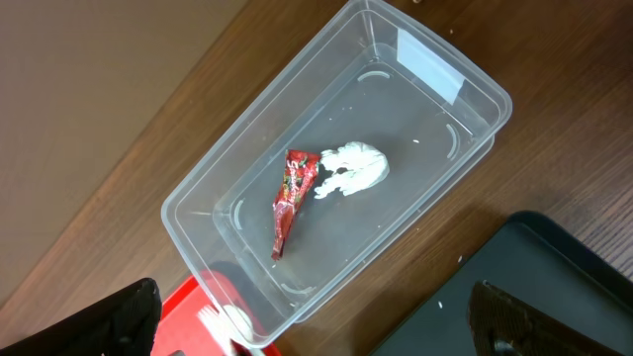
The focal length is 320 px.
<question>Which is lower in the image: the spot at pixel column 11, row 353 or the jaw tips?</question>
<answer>The spot at pixel column 11, row 353 is lower in the image.</answer>
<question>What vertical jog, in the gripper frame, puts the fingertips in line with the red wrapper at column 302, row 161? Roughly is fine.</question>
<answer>Shift 3 in down.</answer>
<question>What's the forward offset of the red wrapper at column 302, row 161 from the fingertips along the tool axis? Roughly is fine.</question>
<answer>The red wrapper at column 302, row 161: 11 in.</answer>
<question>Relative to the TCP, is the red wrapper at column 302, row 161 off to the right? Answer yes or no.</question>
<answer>No</answer>
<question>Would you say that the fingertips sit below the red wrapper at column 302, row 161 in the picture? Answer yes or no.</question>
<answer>Yes.</answer>
